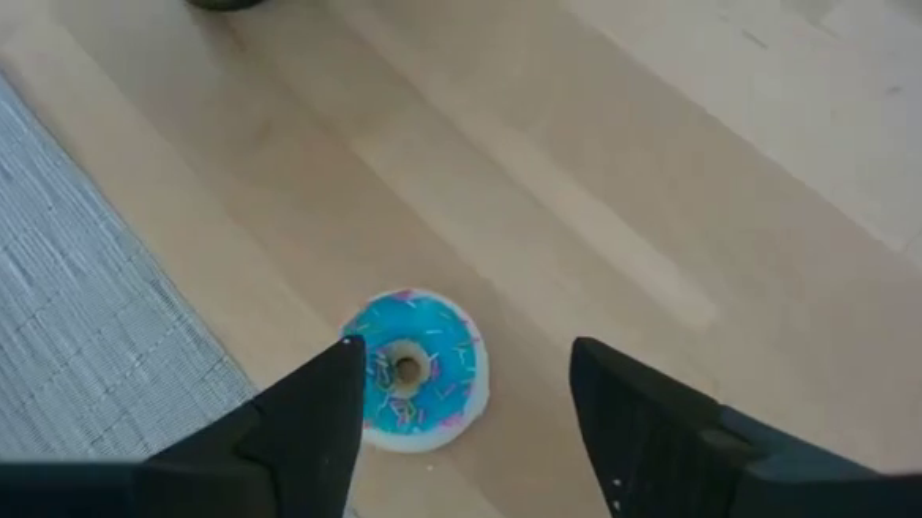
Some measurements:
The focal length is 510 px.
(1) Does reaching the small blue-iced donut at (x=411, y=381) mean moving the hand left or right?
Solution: Pretty sure it's left.
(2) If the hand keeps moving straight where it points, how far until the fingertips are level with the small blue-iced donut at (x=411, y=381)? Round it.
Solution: 4 cm ahead.
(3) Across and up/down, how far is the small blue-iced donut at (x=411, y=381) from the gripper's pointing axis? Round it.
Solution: It's 1 cm left and 3 cm down.
